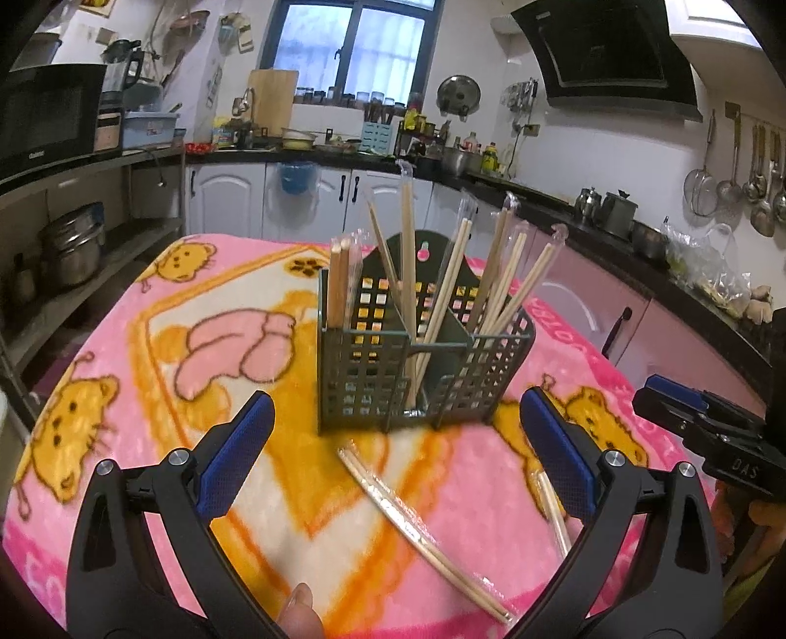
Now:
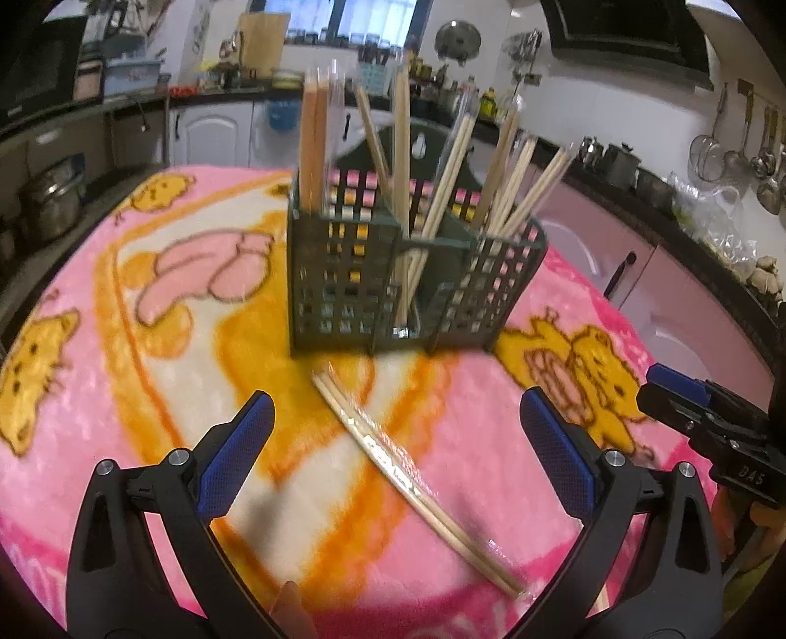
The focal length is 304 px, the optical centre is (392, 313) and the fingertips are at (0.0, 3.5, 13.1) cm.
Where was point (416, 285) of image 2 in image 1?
[423, 374]
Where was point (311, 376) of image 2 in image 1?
[336, 451]
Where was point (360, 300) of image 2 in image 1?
[377, 390]
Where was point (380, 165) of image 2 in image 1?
[390, 273]
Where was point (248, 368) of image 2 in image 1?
[282, 443]
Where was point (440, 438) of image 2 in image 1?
[443, 499]
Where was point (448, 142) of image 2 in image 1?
[449, 246]
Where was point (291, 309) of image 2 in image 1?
[319, 397]
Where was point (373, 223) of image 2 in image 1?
[385, 333]
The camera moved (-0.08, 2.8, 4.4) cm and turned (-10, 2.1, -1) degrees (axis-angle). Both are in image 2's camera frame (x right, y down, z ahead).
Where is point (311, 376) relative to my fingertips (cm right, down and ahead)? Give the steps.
Same point in image 1: (336, 451)
Lens distortion: too large to triangulate
Estimated depth: about 20.0 cm
Right of the camera: about -5.6 cm
Down from the camera: about 4.4 cm
Offset = (right, down, depth) - fingertips = (-5.6, 4.4, 20.0) - (0.0, 3.5, 13.1) = (-5.6, 0.9, 6.9) cm
Is that point where the fingertips would close? no
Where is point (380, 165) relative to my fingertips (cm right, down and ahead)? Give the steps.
Same point in image 1: (390, 273)
Lens distortion: too large to triangulate
Estimated depth: about 19.4 cm
Right of the camera: about -0.9 cm
Down from the camera: about -10.3 cm
Offset = (right, down, depth) - fingertips = (-0.9, -10.3, 19.4) - (0.0, 3.5, 13.1) = (-0.9, -13.8, 6.3) cm
Is that point where the fingertips would close? no
